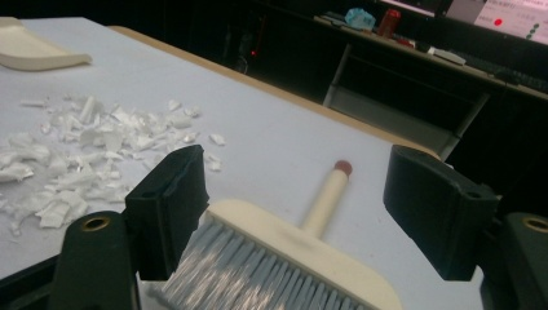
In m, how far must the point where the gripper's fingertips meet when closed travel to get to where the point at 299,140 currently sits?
0.293

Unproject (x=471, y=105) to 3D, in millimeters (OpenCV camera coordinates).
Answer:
(1034, -259, 1459)

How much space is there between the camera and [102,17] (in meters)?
1.225

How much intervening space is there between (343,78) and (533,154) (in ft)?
3.393

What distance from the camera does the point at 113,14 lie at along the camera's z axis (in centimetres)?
126.1

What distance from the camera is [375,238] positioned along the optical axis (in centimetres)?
27.7

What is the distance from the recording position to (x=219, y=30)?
5.644 feet

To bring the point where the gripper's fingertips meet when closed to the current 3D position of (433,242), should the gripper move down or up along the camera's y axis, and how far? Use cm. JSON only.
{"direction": "down", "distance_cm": 1.7}

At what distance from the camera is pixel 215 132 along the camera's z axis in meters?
0.362

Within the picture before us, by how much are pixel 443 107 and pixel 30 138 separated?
1.727 m

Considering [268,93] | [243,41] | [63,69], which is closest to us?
[63,69]

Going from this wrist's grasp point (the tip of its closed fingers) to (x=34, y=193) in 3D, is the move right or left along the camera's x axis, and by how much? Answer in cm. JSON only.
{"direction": "left", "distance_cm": 19.6}

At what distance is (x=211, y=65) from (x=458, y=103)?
4.640 ft

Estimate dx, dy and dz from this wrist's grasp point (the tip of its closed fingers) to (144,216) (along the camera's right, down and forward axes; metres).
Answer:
(-0.039, 0.008, -0.047)

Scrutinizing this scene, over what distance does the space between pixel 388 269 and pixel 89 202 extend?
259mm

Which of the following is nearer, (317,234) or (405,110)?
(317,234)

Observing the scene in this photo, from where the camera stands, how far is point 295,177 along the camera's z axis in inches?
12.84

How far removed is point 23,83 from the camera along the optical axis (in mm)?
345

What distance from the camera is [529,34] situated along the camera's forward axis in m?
1.202

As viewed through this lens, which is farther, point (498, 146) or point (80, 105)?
point (498, 146)

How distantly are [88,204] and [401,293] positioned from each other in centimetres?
26.4

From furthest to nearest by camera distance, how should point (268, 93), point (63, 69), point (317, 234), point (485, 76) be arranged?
point (485, 76) > point (268, 93) > point (63, 69) > point (317, 234)

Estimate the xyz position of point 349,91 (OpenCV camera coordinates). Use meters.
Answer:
(0.461, -0.386, 1.702)

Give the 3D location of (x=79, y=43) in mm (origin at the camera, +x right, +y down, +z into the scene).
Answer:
(-344, -198, 493)

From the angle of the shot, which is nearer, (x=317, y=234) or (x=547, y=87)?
(x=317, y=234)

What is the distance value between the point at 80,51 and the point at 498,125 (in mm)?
1764

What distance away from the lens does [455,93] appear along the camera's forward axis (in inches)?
57.87
